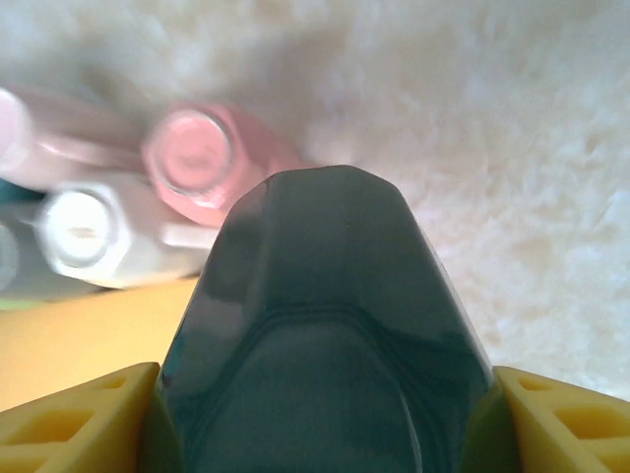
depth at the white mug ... 226 mm
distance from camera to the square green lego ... not in this picture
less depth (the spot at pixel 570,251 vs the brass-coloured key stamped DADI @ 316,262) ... not visible
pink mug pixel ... 202,158
